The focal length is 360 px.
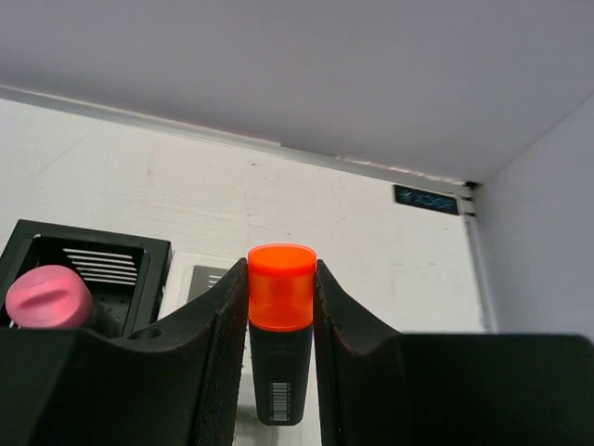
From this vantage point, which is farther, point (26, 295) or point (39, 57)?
point (39, 57)

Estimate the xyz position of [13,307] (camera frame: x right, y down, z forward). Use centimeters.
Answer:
(-16.7, 4.6, 21.2)

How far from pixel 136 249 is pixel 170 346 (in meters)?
0.229

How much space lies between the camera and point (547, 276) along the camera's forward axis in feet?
1.490

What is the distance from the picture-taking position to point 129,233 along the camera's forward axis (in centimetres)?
40.9

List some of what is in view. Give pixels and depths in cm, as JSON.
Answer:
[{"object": "orange highlighter", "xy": [280, 344], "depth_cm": 14.0}]

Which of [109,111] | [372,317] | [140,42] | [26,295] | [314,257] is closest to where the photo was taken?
[372,317]

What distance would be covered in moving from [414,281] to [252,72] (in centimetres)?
33.2

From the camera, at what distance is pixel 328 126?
1.684ft

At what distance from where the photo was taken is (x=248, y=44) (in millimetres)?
408

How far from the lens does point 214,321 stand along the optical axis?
86mm

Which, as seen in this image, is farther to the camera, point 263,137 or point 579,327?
point 263,137

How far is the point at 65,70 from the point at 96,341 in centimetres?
53.0

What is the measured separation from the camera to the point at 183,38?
15.94 inches

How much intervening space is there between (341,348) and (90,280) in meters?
0.327

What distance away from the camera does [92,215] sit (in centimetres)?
40.9

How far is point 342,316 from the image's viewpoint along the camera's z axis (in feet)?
0.293

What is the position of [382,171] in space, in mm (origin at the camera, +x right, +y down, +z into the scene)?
(131, -88, 559)
